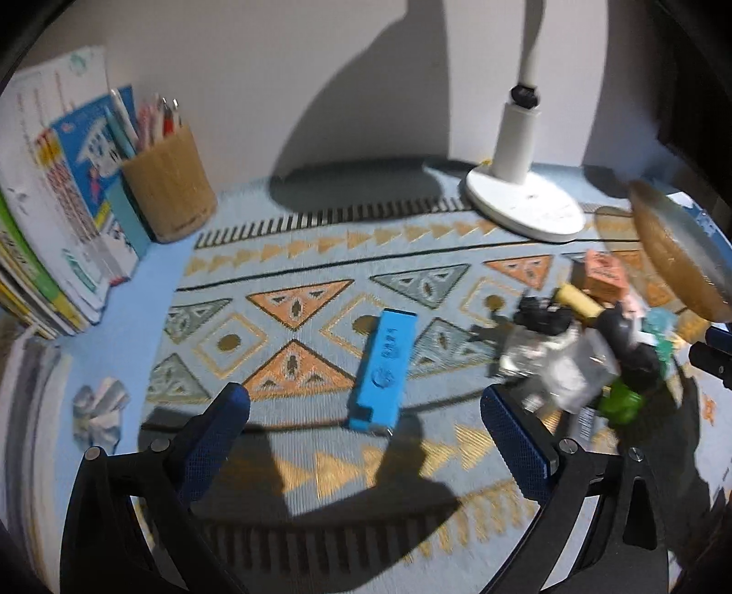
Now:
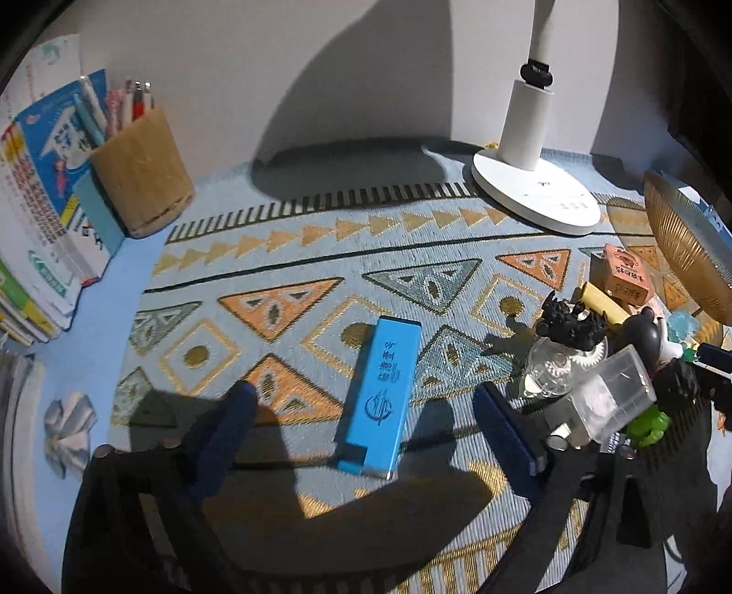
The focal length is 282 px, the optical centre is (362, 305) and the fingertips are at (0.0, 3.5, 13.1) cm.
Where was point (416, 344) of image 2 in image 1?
[413, 330]
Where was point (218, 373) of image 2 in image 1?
[248, 356]
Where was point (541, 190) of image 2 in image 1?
[528, 203]
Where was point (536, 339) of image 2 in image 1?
[514, 328]
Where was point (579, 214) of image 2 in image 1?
[563, 223]
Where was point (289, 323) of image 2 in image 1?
[309, 316]
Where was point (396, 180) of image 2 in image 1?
[398, 196]
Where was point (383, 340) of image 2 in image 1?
[386, 327]
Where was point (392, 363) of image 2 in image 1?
[393, 344]
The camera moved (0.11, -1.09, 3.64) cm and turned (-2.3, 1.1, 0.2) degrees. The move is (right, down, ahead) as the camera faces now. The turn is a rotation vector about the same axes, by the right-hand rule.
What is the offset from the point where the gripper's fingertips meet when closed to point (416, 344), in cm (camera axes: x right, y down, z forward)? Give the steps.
In image 1: (413, 330)
Lens distortion: small
Corrected for the turn = (413, 330) rotated by (2.3, -1.1, -0.2) degrees = (407, 318)
Parallax in y = 318 - 344 = -26 px
Pixels from centre = 318 - 305 = 13 px
Depth = (focal length · move down - pixels from centre · move ahead) / parallax = (282 · (-1.09) - 13 · 3.64) / (-26) = (-307.38 - 47.32) / (-26) = -354.7 / (-26) = 13.6 cm
Right of the camera = (x - centre x) · depth / focal length = (416 - 362) · 13.6 / 282 = 2.6 cm
Down from the camera = (y - centre y) · depth / focal length = (344 - 305) · 13.6 / 282 = 1.9 cm
From the fingertips = (right, down, depth) - fingertips = (2.6, 1.9, 13.6) - (0.0, 3.5, 13.1) = (2.6, -1.6, 0.5) cm
Between the fingers? maybe
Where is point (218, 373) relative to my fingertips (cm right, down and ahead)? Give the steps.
In image 1: (248, 356)
Lens distortion: too large to triangulate
Depth ≈ 14.1 cm
Right of the camera ≈ -8.2 cm
Down from the camera ≈ 3.8 cm
From the fingertips = (right, down, depth) - fingertips = (-8.2, 3.8, 14.1) - (0.0, 3.5, 13.1) = (-8.2, 0.3, 1.0) cm
Between the fingers? no
